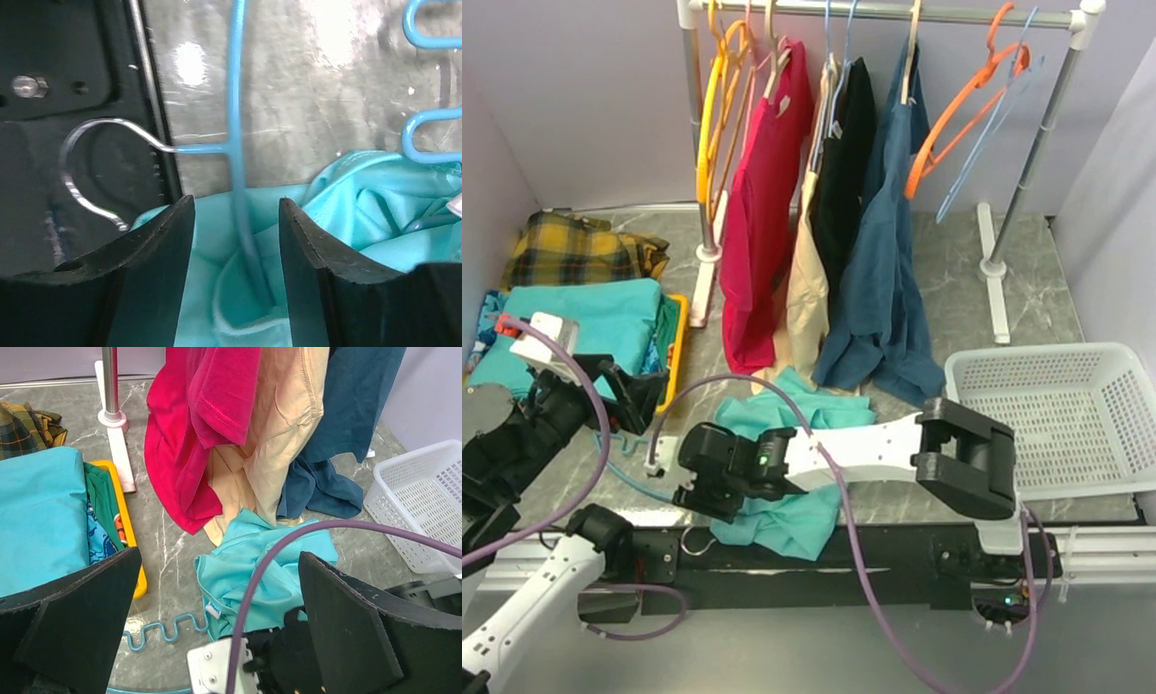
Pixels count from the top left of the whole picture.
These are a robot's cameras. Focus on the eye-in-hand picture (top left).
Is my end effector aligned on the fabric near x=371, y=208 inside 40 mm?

no

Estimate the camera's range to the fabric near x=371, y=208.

It's roughly 161 mm from the lens.

